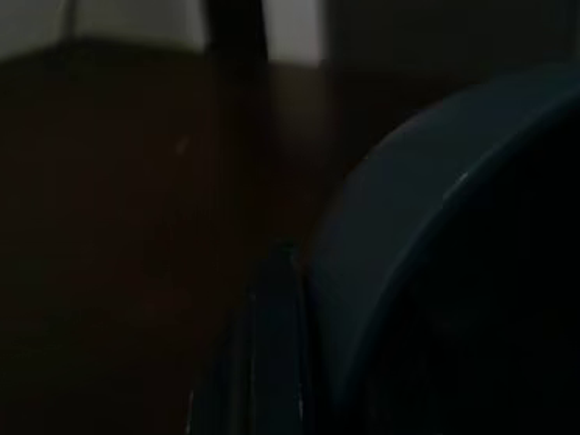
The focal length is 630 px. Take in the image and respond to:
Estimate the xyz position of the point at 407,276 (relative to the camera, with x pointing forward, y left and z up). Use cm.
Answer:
(7.0, -1.3, -0.6)

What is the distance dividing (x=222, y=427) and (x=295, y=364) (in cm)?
1.1

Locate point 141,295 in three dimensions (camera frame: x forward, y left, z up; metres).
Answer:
(0.362, 0.086, -0.045)

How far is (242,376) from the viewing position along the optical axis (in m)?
0.077

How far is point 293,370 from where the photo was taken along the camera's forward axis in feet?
0.242

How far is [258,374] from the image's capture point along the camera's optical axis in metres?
0.073

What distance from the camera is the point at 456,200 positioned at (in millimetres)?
69

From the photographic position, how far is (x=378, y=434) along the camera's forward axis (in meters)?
0.070

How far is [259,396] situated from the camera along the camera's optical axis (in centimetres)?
7.0

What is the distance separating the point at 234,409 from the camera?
0.072 m

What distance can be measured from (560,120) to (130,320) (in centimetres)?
30.4

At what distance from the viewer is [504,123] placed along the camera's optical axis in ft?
0.239

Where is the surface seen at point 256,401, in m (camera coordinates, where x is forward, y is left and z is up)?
(0.070, 0.004, -0.020)

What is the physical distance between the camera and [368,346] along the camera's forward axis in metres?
0.070
